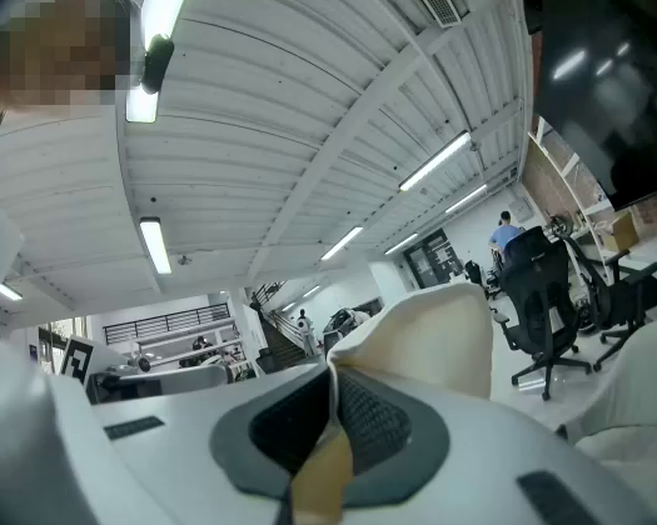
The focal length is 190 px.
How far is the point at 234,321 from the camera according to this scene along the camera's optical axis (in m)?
3.738

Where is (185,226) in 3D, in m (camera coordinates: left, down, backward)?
(1.910, -0.497, -2.218)

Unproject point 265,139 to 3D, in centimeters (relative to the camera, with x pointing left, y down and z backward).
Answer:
(61.8, -120.8, -165.4)

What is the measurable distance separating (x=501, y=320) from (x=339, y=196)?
2.662 m

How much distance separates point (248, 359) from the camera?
3.412 metres

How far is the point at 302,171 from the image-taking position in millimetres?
2229

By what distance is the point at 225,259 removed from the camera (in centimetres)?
328.7

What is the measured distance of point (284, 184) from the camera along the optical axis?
231.7cm

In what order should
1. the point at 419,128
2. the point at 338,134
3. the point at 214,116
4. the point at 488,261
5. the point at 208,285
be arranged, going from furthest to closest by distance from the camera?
the point at 488,261 → the point at 208,285 → the point at 419,128 → the point at 338,134 → the point at 214,116

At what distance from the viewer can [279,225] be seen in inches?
112.24

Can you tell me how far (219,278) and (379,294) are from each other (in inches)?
145.28

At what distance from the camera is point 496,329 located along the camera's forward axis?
6.925ft

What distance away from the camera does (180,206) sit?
1.908 m

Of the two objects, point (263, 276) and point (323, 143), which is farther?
point (263, 276)

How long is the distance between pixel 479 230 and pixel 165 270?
6732 millimetres

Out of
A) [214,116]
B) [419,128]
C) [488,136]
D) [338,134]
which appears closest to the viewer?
[214,116]

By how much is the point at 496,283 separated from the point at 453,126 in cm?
377.6

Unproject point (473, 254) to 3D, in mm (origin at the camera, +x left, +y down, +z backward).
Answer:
(-3941, -272, -4352)

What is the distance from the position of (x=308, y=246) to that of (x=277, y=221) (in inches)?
48.71

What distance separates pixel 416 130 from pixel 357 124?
1060 millimetres

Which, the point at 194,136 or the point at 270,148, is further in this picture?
the point at 270,148

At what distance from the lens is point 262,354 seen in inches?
128.88

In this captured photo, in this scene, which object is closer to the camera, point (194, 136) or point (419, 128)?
point (194, 136)
